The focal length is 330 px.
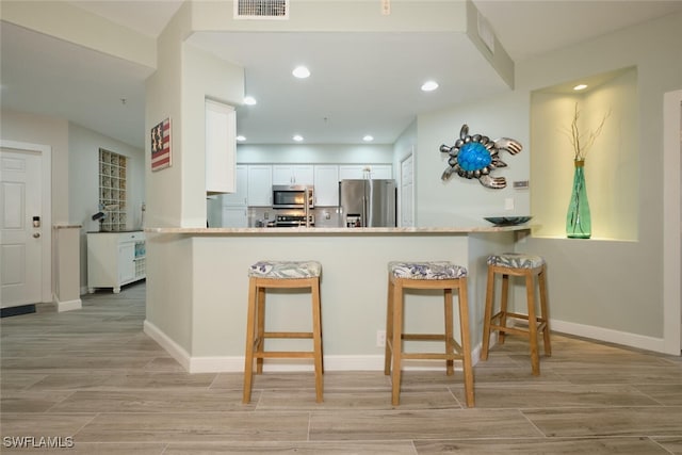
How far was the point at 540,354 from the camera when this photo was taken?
8.29ft

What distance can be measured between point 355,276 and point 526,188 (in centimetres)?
208

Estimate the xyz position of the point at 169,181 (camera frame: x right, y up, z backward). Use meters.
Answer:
(-1.33, 0.36, -2.55)

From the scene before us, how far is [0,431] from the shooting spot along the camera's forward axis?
161 centimetres

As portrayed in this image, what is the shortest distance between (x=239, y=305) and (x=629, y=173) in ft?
11.1

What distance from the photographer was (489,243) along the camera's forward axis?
266 centimetres

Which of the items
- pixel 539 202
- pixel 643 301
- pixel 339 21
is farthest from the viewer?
pixel 539 202

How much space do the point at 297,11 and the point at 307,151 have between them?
12.0 ft

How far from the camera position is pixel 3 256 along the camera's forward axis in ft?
12.7

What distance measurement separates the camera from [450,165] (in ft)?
12.1

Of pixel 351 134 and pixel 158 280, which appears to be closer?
pixel 158 280

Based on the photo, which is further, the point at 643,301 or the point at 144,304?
the point at 144,304

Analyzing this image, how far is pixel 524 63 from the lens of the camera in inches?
124

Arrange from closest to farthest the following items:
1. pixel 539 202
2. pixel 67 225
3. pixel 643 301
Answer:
1. pixel 643 301
2. pixel 539 202
3. pixel 67 225

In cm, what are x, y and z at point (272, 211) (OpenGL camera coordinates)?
(-125, 29, -595)

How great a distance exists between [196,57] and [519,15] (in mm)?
2434

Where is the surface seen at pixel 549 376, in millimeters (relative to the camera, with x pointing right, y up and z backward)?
(1366, -978, -2150)

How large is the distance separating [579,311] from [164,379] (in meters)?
3.38

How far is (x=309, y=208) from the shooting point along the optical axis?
5.75 metres

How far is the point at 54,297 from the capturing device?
13.6 ft

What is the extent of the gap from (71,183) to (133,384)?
11.9 feet

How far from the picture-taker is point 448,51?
2.48m

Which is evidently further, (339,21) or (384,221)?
(384,221)
